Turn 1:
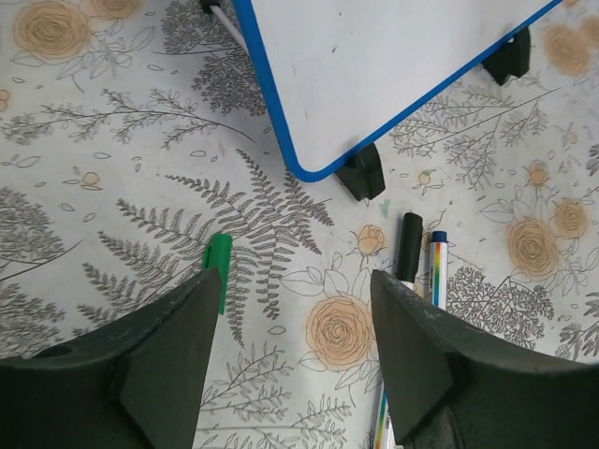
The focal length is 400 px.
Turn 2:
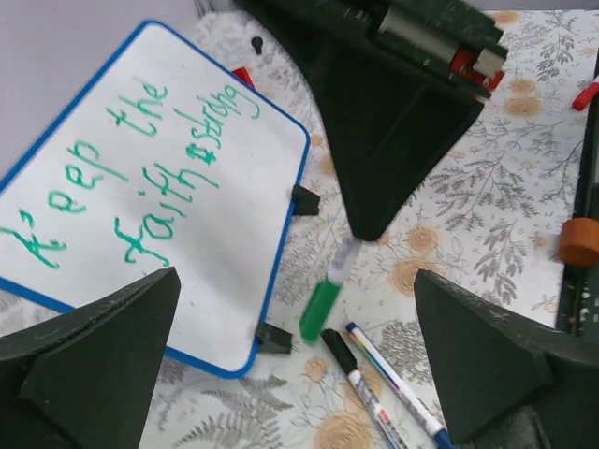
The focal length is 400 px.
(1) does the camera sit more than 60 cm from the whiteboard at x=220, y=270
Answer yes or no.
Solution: No
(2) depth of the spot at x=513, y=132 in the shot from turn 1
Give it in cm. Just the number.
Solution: 28.7
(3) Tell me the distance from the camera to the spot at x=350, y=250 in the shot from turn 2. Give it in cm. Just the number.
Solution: 19.9
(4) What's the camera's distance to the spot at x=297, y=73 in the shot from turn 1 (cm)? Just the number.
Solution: 18.2
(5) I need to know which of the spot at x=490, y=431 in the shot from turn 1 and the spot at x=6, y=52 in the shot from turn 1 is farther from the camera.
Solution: spot at x=6, y=52 in the shot from turn 1
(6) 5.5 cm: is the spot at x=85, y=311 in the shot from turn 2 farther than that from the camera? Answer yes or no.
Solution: Yes
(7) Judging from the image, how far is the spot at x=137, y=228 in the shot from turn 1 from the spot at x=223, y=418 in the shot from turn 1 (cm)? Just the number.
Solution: 10.8
